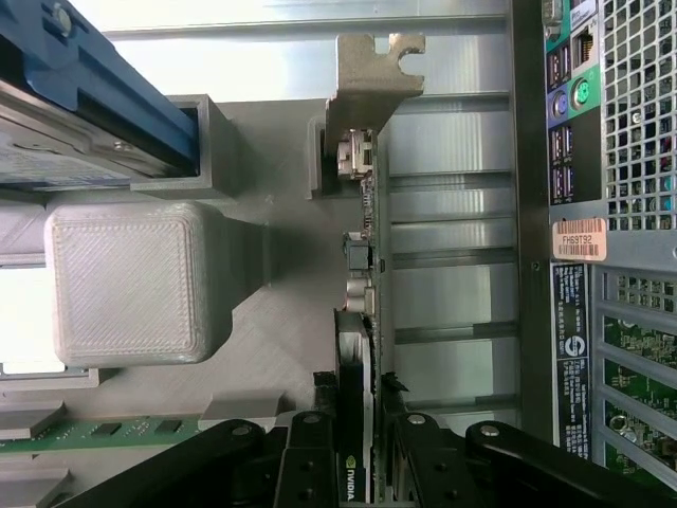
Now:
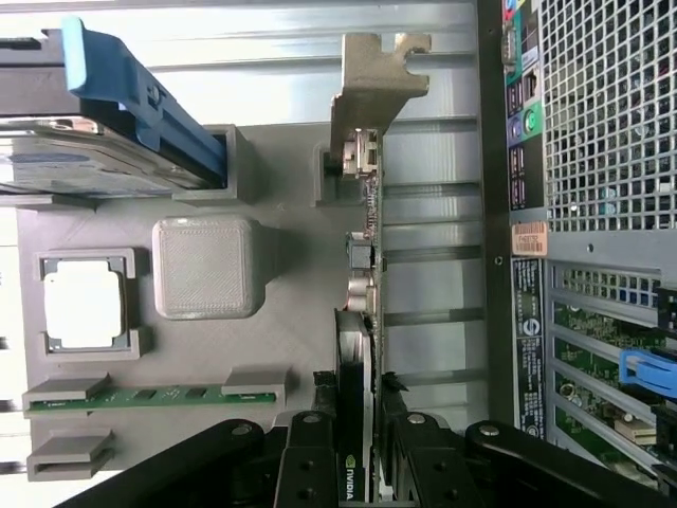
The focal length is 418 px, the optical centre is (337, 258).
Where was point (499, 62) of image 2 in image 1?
[538, 25]
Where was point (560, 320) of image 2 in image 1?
[610, 338]
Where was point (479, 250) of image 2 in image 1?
[512, 253]
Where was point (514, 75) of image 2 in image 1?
[559, 38]
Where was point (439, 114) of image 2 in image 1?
[461, 91]
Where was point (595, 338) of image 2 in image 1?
[652, 359]
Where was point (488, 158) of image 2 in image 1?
[523, 141]
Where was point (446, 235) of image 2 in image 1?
[471, 235]
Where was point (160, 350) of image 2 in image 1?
[125, 375]
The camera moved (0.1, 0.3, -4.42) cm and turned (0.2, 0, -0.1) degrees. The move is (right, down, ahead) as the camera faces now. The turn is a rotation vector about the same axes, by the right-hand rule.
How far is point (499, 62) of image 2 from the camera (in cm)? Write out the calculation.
Match in image 1: (538, 25)
Lens distortion: small
Corrected for the turn = (538, 25) rotated by (-0.2, 0, 0.1) degrees = (538, 27)
Parallax in x = 538 − 499 = 39 px
Pixels from centre = 538 − 337 = 201 px
Depth = (focal length × move right − pixels from centre × move ahead) / parallax = (418 × 0.1 − 201 × (-4.42)) / 39 = (41.8 − (-888.42)) / 39 = 930.22 / 39 = 23.9 cm
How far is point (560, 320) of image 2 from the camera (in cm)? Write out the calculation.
Match in image 1: (610, 338)
Lens distortion: small
Corrected for the turn = (610, 338) rotated by (-0.2, 0, 0.1) degrees = (610, 340)
Parallax in x = 610 − 560 = 50 px
Pixels from centre = 610 − 337 = 273 px
Depth = (focal length × move right − pixels from centre × move ahead) / parallax = (418 × 0.1 − 273 × (-4.42)) / 50 = (41.8 − (-1206.66)) / 50 = 1248.46 / 50 = 25.0 cm
